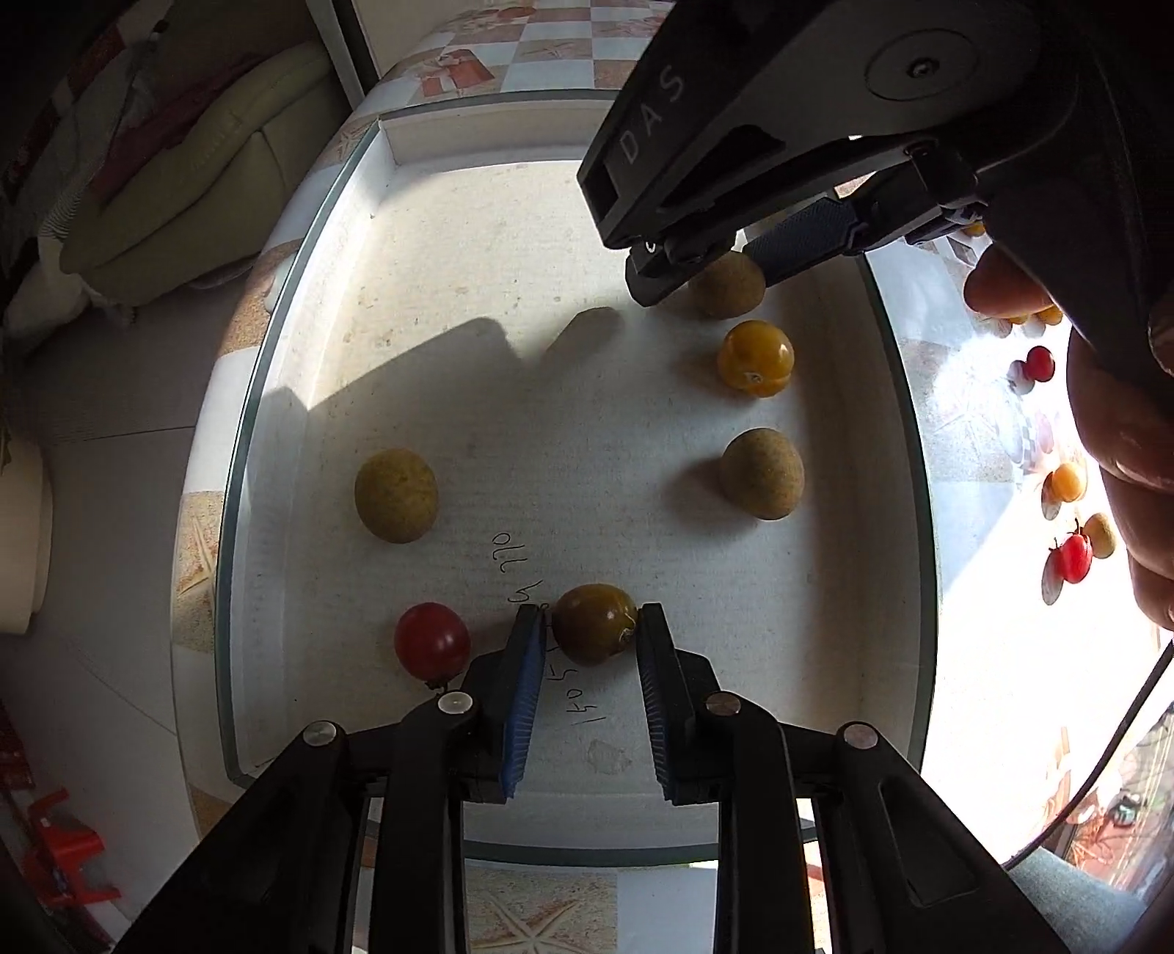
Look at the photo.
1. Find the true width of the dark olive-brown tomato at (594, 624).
about 2.3 cm
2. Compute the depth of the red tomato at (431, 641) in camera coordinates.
about 11.2 cm
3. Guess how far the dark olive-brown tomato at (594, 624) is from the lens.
about 11.4 cm
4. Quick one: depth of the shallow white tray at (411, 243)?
about 16.5 cm
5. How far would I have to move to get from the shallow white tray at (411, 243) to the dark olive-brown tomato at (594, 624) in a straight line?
about 17.4 cm
